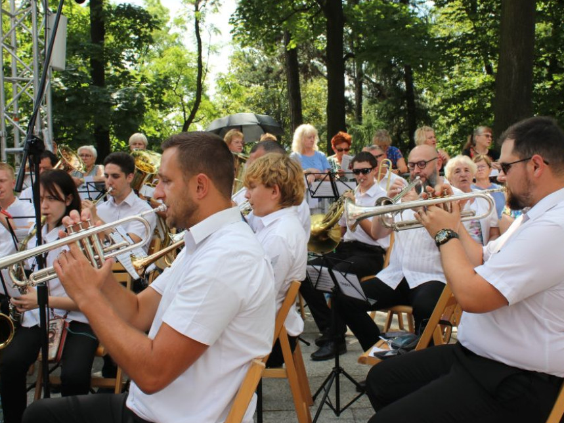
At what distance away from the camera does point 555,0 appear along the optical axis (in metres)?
13.7

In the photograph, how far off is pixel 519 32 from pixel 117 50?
999 cm

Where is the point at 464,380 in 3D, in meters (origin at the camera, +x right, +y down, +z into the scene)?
(0.80, 0.74, 2.39)

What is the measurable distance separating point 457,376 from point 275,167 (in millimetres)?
1776

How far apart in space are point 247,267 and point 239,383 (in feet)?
1.46

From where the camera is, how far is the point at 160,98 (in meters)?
14.6

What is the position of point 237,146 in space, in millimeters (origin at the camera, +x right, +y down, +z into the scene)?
(-621, -908, 7565)

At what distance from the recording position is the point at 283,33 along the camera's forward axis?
17834 mm

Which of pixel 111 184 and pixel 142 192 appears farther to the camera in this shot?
pixel 142 192

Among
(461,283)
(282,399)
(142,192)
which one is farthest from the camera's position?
(142,192)

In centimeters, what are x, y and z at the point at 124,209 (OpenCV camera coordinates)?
(-154, -2, 532)

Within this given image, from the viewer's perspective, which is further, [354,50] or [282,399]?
[354,50]

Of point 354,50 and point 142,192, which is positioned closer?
point 142,192

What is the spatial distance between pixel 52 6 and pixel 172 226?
1577 centimetres

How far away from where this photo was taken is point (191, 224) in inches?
86.3

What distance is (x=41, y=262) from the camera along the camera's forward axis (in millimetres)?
2920

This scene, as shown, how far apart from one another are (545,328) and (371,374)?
3.21 feet

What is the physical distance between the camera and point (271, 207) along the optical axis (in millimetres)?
3723

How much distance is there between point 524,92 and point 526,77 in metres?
0.26

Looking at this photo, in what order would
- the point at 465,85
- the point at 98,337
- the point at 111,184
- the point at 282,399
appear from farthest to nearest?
the point at 465,85, the point at 111,184, the point at 282,399, the point at 98,337

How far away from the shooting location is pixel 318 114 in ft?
111

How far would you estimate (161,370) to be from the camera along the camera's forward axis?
6.02ft

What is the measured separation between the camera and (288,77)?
16.4 metres
